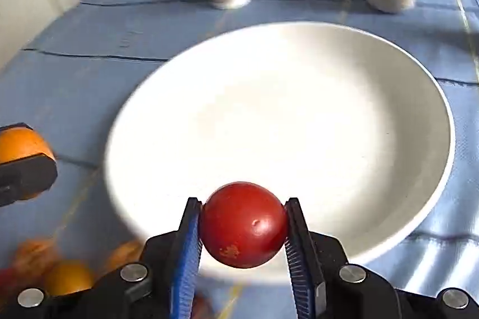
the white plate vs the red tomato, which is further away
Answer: white plate
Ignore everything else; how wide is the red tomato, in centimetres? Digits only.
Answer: 2.8
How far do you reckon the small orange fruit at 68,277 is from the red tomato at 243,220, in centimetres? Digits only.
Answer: 15.0
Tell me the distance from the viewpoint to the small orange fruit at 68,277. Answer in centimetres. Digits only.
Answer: 18.1
